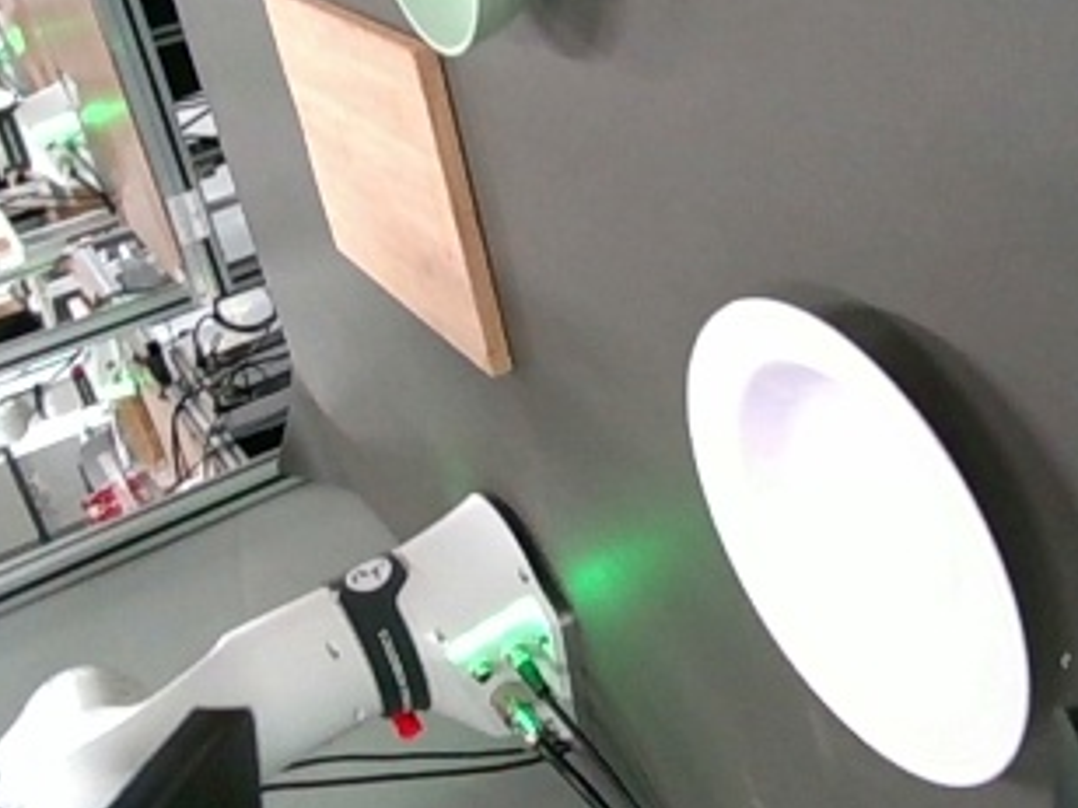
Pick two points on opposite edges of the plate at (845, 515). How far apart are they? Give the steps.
Physical size ≈ 21.6 cm
Edges: (729, 305), (987, 778)
Apparent size = sqrt((987 - 729)^2 + (778 - 305)^2) = 539 px
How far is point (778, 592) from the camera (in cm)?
65.0
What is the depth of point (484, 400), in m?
1.050
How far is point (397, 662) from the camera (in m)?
1.038
